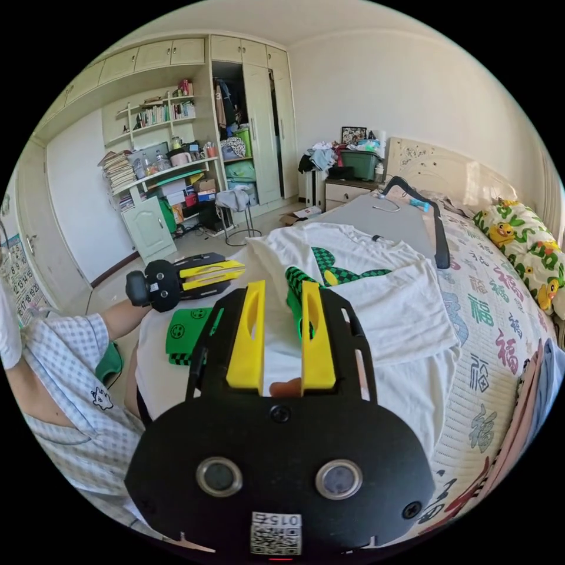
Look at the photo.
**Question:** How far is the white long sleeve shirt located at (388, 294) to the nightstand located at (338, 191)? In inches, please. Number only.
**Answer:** 75

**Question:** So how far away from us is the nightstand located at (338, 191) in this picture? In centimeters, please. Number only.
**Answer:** 176

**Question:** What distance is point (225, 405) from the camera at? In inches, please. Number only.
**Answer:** 2

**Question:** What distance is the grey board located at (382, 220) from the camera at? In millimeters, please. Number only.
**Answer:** 727

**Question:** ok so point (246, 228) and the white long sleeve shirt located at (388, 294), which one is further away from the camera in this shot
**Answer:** point (246, 228)

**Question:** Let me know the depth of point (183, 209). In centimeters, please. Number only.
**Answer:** 200

